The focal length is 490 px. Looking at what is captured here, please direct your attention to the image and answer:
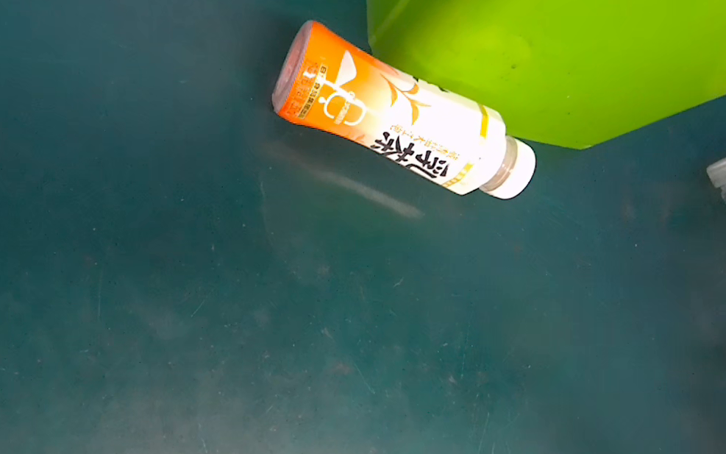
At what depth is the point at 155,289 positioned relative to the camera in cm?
27.1

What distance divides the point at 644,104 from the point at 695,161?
0.193 metres

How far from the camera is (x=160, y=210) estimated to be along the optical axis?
11.06 inches

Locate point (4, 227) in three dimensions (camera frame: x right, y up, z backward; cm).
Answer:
(-19.4, 0.0, -23.9)

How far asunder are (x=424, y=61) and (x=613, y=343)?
260 millimetres

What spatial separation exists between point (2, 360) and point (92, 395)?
4.8 cm

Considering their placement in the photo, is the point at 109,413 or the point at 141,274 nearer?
the point at 109,413

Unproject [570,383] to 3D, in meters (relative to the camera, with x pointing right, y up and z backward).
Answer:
(0.149, -0.108, -0.404)

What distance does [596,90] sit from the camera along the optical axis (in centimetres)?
36.7

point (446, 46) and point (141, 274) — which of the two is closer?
point (141, 274)

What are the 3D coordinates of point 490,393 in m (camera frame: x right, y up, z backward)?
(0.084, -0.108, -0.368)

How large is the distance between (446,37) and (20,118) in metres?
0.261

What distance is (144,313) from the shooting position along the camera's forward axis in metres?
0.266

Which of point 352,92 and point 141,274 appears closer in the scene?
point 141,274

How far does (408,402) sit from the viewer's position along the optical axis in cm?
33.6

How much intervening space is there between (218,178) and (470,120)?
16.4 cm

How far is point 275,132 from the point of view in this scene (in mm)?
327

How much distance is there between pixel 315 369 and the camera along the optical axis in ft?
1.012

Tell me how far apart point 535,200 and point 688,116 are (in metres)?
0.233

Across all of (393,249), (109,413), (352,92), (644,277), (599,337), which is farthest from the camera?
(644,277)

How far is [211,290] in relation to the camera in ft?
0.940

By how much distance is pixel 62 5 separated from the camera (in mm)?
276

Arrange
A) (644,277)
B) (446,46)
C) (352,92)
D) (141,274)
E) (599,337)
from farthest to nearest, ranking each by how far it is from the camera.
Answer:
1. (644,277)
2. (599,337)
3. (446,46)
4. (352,92)
5. (141,274)
